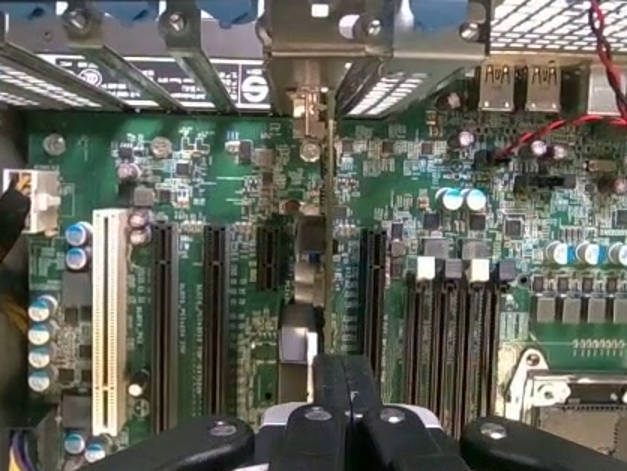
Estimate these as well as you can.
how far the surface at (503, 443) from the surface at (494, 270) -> 128 millimetres
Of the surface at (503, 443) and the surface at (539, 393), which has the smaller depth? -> the surface at (503, 443)
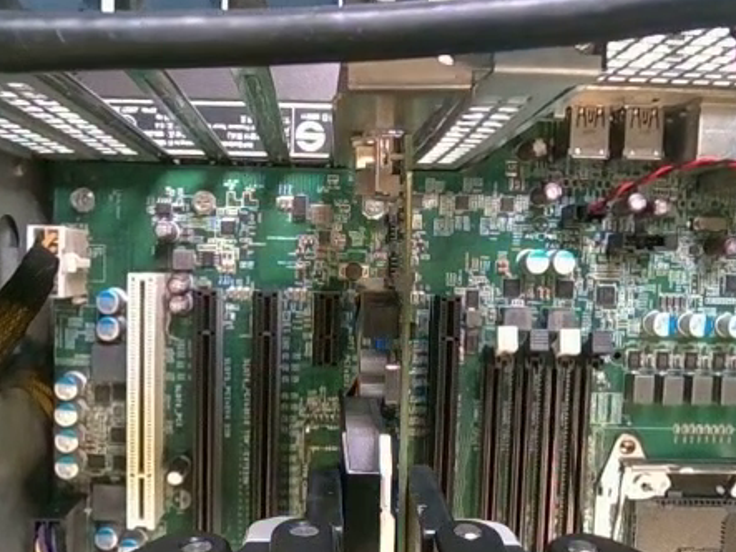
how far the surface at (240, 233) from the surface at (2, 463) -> 108 millimetres
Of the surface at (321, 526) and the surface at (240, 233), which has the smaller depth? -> the surface at (321, 526)
